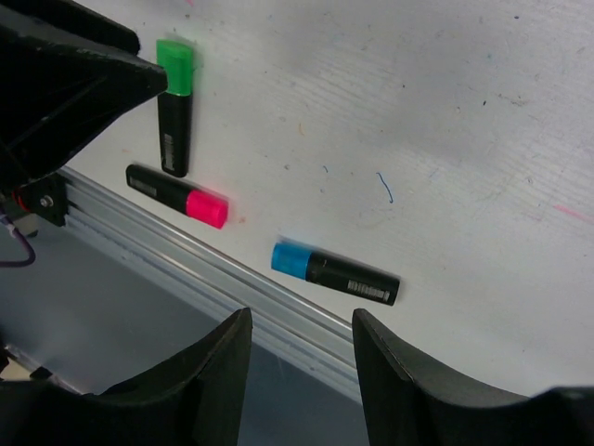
From the lens, the pink cap @ [207, 208] is about 31.2 cm away.
From one end to the other, the pink cap @ [207, 208] is roughly 3.7 cm.
In this image, the depth of the green cap @ [174, 55] is roughly 25.2 cm.
The breadth of the pink cap @ [207, 208] is about 2.4 cm.
